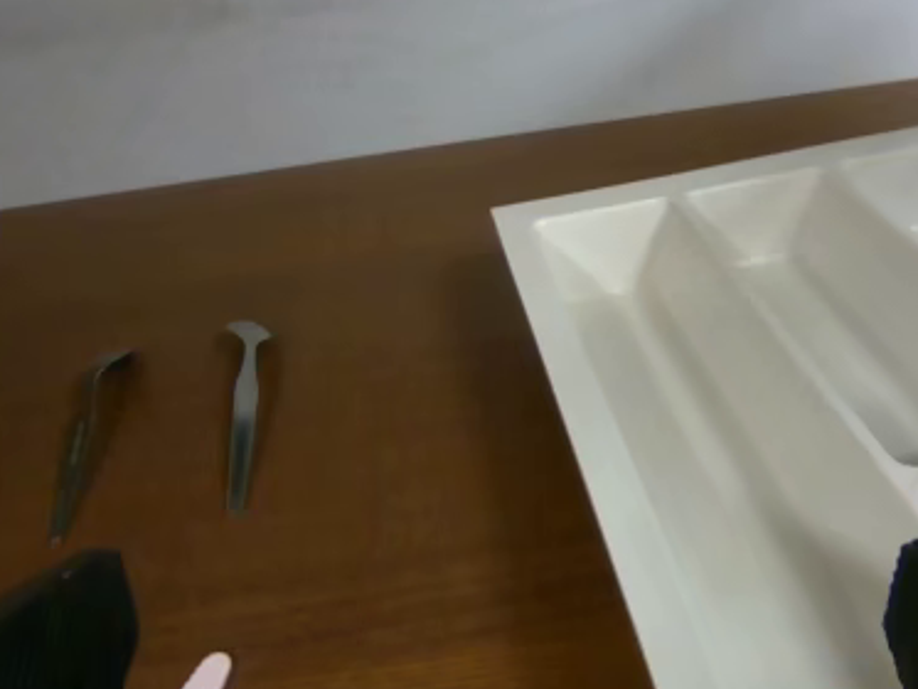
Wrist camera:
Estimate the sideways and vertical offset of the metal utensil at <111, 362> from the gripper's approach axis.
Move the gripper 8.4 inches left and 5.5 inches down.

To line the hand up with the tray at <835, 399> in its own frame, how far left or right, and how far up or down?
In the gripper's frame, pointing the fingers straight at the tray at <835, 399> calls for a shift of 4.3 inches right and 3.0 inches down.

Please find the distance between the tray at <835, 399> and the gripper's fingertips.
8.2 inches, roughly.

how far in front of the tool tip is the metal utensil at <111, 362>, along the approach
11.4 inches more.

